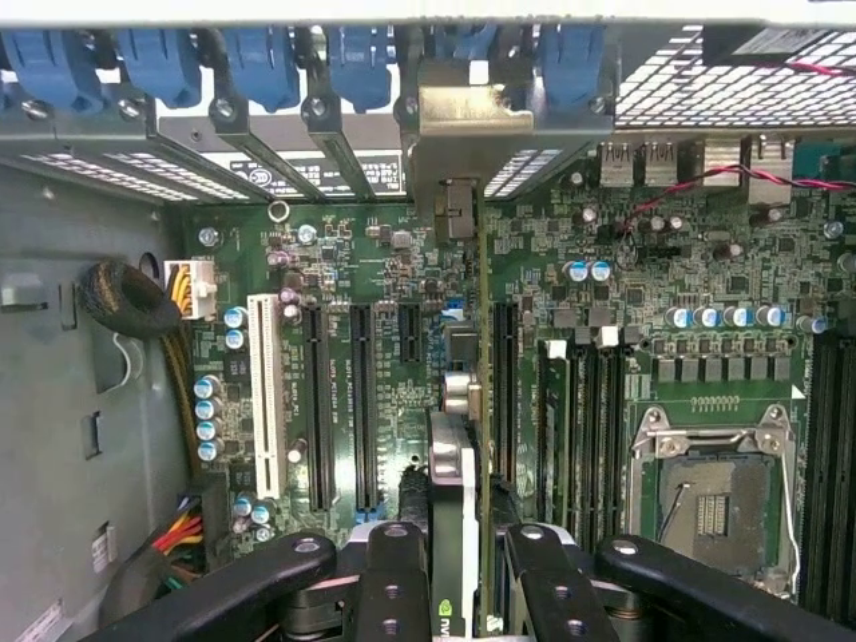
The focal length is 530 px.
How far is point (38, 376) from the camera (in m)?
0.147
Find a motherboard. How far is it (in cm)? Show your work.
Location: (652, 340)
Edges: (194, 354), (810, 393)
Span in pixels = sqrt((810 - 194)^2 + (393 - 354)^2) = 617 px
Actual span: about 27.6 cm
Distance from the camera = focal length * actual span / span in pixels = 530 * 27.6 / 617 = 23.7 cm
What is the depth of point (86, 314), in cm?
16.9
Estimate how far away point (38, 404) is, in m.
0.147
